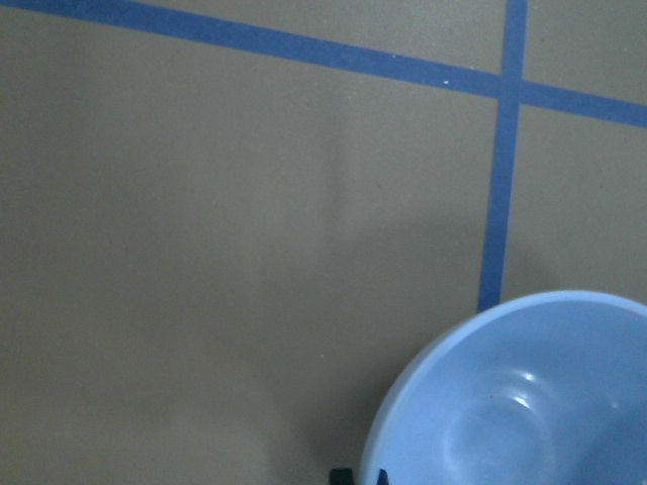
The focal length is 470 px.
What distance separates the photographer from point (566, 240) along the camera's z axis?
0.20 m

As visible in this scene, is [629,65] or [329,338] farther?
[629,65]

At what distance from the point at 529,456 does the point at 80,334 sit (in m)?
0.18

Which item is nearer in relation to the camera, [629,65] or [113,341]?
[113,341]

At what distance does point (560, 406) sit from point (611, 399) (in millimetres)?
18

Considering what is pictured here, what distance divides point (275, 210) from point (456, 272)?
77 millimetres

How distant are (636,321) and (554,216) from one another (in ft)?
0.17

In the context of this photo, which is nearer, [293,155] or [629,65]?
[293,155]

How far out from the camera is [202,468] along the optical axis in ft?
0.56

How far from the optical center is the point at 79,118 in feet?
0.54

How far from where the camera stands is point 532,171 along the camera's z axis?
0.20 metres

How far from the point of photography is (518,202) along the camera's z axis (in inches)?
7.73

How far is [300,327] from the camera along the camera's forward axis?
0.18 m

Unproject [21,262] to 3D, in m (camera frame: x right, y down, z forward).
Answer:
(-0.103, 0.006, 0.160)

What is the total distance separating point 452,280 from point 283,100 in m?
0.10

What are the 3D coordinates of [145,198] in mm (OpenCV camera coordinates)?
(-64, -16, 168)

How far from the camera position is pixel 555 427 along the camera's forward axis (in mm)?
186

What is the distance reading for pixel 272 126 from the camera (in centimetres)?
17.6

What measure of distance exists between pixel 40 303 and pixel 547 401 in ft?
0.63

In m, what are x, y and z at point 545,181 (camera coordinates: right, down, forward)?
(0.094, -0.027, 0.199)

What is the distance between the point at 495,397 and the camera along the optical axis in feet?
0.60
